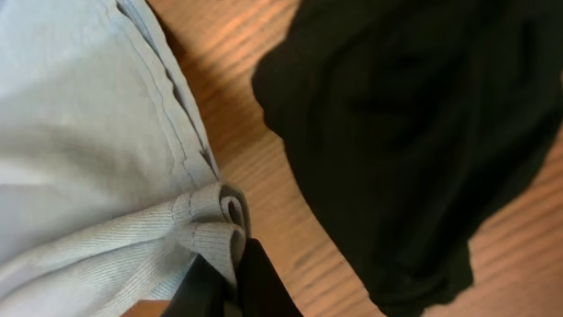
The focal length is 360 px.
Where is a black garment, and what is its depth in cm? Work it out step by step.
Position in the image: (408, 89)
Edge pixels: (297, 13), (543, 158)
Apparent size = sqrt((543 - 297)^2 + (158 - 13)^2) = 286 px
True size ≈ 15.9 cm
Distance = focal length * true size / apparent size = 360 * 15.9 / 286 = 20.0 cm
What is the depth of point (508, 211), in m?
0.23
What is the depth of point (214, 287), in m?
0.07
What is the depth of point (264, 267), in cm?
7.4
